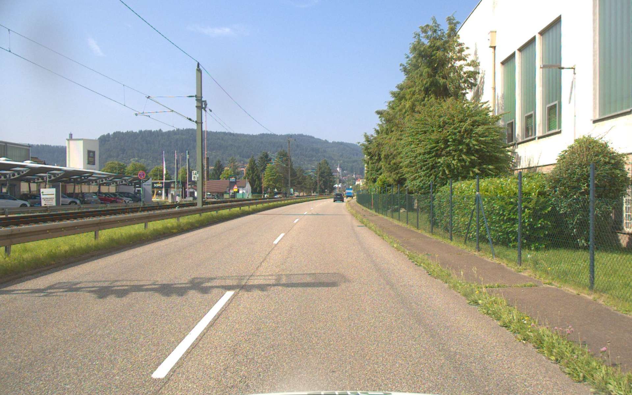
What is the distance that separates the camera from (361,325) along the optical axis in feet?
20.6

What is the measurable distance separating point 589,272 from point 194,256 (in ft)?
27.6

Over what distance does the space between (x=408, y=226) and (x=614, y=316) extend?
1665cm

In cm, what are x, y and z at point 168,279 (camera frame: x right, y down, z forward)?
(-268, 143, 935)

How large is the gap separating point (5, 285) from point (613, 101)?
16.0 metres

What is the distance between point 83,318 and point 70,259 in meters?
5.18

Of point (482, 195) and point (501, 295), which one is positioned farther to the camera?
point (482, 195)

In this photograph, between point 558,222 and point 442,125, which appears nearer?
point 558,222

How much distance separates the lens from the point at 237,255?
42.4 ft

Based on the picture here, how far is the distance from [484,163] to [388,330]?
1508cm

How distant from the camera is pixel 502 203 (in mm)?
13003

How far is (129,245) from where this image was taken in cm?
1438

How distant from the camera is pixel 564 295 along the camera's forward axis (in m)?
7.66

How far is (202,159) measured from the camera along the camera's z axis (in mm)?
36206

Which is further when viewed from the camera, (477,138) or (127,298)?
(477,138)

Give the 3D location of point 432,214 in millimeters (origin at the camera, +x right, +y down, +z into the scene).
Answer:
(3931, 691, 18826)

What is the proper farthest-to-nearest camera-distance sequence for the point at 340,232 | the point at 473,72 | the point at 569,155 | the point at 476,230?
the point at 473,72, the point at 340,232, the point at 476,230, the point at 569,155

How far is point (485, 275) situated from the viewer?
9664 mm

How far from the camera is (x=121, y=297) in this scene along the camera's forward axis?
7.82m

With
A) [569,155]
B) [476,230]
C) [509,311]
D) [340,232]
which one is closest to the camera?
[509,311]

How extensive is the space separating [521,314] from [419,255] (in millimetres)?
6078

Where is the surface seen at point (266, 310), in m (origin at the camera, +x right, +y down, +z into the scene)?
(-0.73, 1.47, 7.07)

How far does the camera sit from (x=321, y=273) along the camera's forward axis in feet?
33.9
